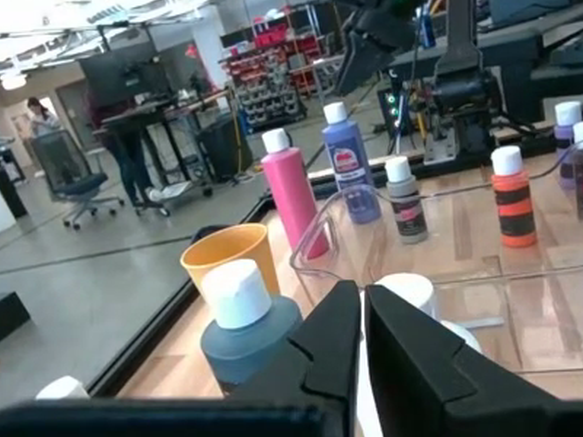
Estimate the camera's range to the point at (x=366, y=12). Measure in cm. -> 53.7 cm
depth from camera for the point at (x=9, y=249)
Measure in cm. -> 366.8 cm
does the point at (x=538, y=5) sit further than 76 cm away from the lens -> yes
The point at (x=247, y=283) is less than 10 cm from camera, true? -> no
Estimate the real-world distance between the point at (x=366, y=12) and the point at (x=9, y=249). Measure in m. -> 3.864 m
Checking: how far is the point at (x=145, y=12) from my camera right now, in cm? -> 448.0 cm
